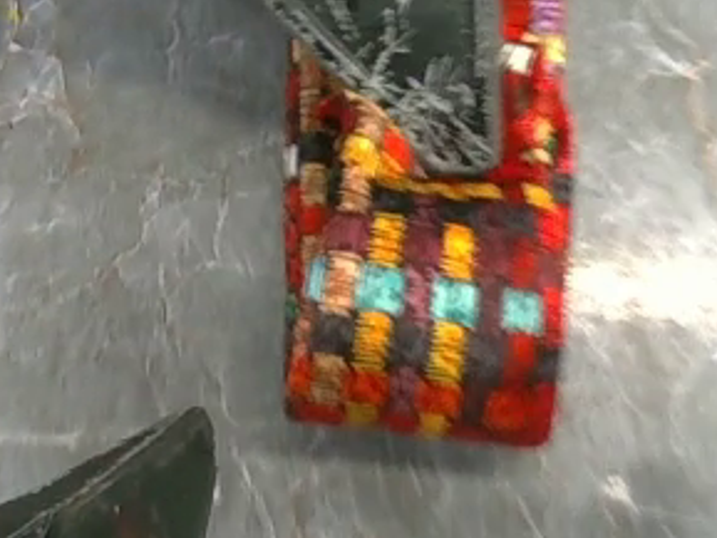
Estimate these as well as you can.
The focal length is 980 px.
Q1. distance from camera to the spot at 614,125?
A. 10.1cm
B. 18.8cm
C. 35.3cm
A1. B

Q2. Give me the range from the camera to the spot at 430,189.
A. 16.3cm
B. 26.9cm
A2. A

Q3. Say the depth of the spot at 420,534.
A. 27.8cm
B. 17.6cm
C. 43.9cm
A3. B

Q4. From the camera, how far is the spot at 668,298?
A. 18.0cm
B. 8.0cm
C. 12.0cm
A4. A

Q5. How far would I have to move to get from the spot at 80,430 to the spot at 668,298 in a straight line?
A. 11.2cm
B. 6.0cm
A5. A

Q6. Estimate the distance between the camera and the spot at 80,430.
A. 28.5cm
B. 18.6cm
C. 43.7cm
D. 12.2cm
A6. B

